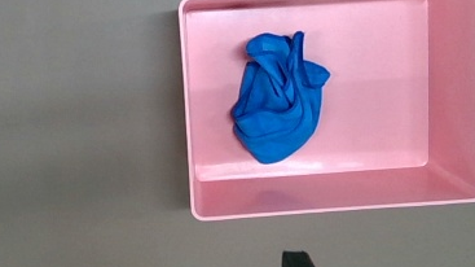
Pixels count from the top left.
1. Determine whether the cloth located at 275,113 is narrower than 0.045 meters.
No
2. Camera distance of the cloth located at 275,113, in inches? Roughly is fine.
Approximately 23 inches
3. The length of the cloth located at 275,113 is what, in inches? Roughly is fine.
Approximately 6 inches
